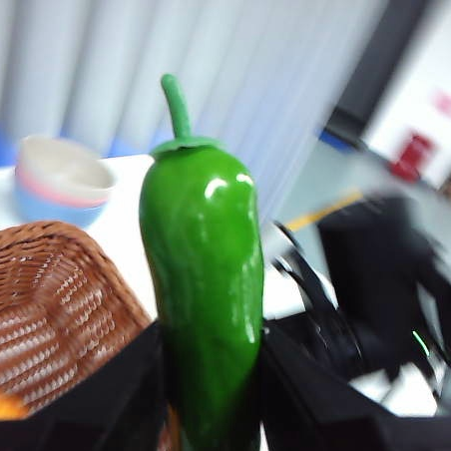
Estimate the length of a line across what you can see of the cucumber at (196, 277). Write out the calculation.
True span: about 2.6 cm
Edge pixels: (152, 282), (264, 270)
Apparent span = sqrt((264 - 152)^2 + (282 - 270)^2) = 113 px
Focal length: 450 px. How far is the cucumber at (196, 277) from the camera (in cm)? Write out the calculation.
Distance = focal length * true span / apparent span = 450 * 2.6 / 113 = 10.4 cm
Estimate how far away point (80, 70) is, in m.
0.795
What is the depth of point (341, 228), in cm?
27.7
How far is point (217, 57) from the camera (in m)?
1.023
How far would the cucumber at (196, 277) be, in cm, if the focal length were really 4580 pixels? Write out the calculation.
Distance = focal length * true span / apparent span = 4580 * 2.6 / 113 = 105.4 cm
